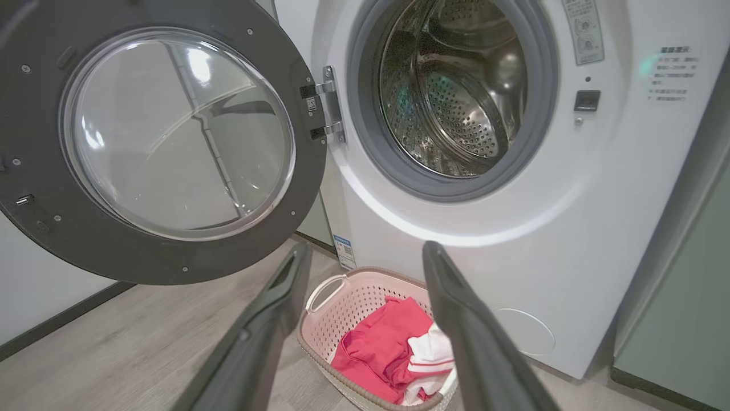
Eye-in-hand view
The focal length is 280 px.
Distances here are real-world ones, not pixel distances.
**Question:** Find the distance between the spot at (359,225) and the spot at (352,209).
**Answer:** Around 4.6 centimetres.

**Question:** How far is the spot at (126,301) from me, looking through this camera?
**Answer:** Around 94.8 centimetres.

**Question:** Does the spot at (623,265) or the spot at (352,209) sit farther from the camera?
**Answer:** The spot at (352,209).

